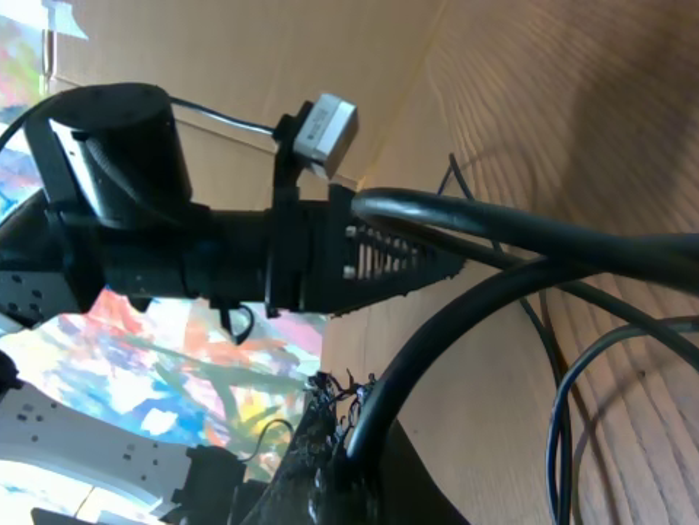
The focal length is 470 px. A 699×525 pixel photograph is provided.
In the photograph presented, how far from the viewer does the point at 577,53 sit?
322 mm

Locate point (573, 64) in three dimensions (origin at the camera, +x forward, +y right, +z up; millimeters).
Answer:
(321, 151, 134)

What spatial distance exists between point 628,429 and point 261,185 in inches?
32.46

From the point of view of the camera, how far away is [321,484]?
6.5 centimetres

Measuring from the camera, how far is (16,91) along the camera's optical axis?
0.822m

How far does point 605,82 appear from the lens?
0.921 ft

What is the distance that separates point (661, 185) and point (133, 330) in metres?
1.225

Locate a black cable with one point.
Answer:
(459, 321)

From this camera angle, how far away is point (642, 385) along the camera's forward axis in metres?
0.193

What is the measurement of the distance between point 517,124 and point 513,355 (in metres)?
0.190

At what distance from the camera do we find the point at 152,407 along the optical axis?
4.549 ft

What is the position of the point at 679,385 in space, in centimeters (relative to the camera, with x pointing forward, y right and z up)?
(17.8, 12.3, -4.6)

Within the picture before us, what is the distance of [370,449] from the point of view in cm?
7.5

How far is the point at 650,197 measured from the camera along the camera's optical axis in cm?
22.0

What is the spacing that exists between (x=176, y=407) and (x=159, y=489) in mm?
968

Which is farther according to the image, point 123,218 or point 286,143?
point 286,143

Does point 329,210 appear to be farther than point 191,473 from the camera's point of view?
No

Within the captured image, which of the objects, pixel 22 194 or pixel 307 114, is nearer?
pixel 307 114
